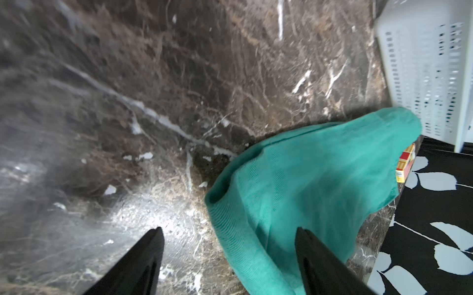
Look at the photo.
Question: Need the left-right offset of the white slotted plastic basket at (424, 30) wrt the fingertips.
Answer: 249 mm to the right

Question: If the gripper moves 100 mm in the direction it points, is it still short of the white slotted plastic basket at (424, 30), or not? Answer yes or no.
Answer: Yes

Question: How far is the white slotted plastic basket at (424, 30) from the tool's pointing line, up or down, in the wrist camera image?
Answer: 115 mm up

